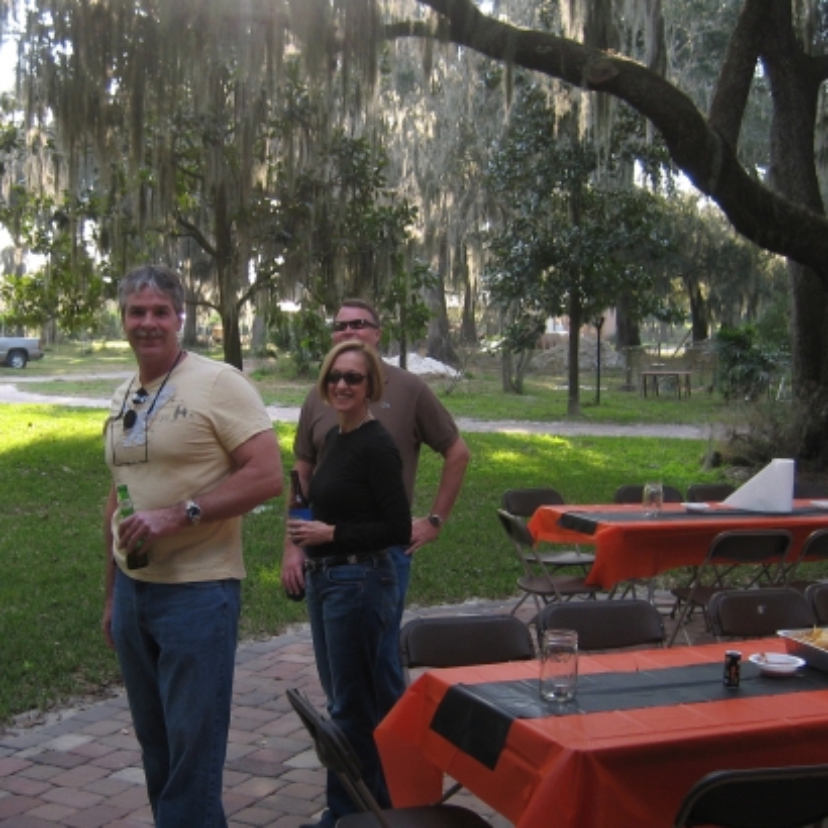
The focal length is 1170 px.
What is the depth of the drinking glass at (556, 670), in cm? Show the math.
Endpoints: (562, 629), (558, 703)
Real span ~ 20.5 cm
Apparent span = sqrt((562 - 558)**2 + (703 - 629)**2) = 74 px
Distance = focal length * real span / apparent span = 1170 * 20.5 / 74 = 324.1 cm
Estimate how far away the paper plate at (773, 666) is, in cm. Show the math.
Endpoints: (748, 661), (805, 665)
Real span ~ 17.3 cm
Apparent span = sqrt((805 - 748)**2 + (665 - 661)**2) = 57 px
Distance = focal length * real span / apparent span = 1170 * 17.3 / 57 = 355.1 cm
